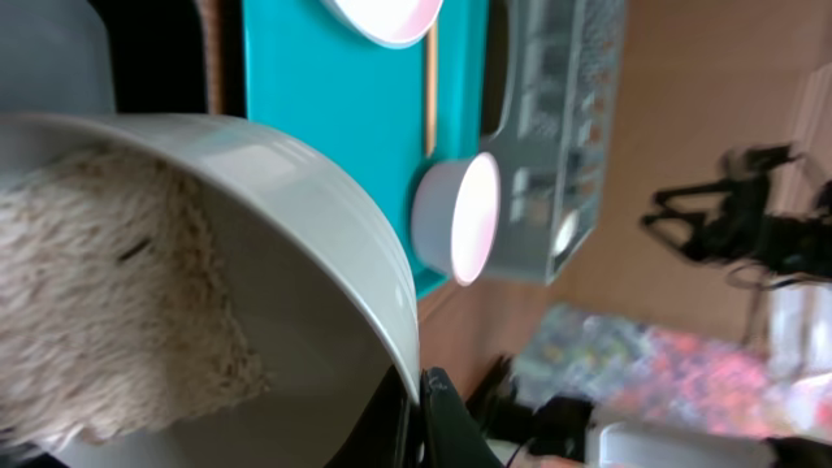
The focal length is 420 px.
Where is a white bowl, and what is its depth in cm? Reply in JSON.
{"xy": [455, 215], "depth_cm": 34.9}
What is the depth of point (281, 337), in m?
0.149
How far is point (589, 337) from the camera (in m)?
1.130
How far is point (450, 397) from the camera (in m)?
0.076
